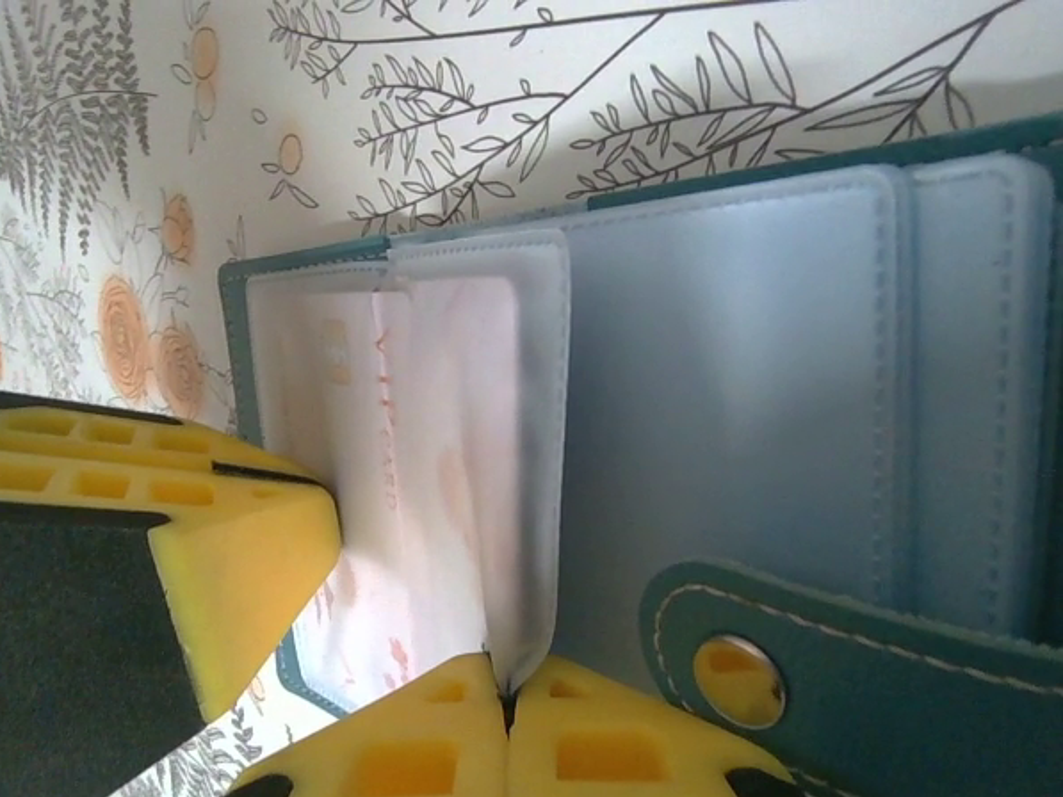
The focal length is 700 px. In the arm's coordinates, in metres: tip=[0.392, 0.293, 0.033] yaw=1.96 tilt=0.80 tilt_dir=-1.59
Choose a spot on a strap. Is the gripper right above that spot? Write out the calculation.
Strap: pixel (923, 724)
Spot straight below the gripper: (594, 640)
Offset right in the picture ≈ 0.049 m
Offset up in the picture ≈ 0.016 m, ignoring height (the point only appears below the landing spot because of the viewpoint)
Picture right, in the arm's axes = (cos(yaw), sin(yaw)) = (cos(1.96), sin(1.96)) = (-0.379, 0.925)
Picture up, in the arm's axes = (-sin(yaw), cos(yaw)) = (-0.925, -0.379)
Move = offset right × picture right + offset up × picture up = 0.049 × (-0.379, 0.925) + 0.016 × (-0.925, -0.379) = (-0.033, 0.039) m
New position = tip + move = (0.392, 0.293) + (-0.033, 0.039) = (0.359, 0.332) m
Distance to move = √((-0.033)² + 0.039²) = 0.051 m
Lined up (within 0.02 m)? 0.051 ≥ 0.02, so no
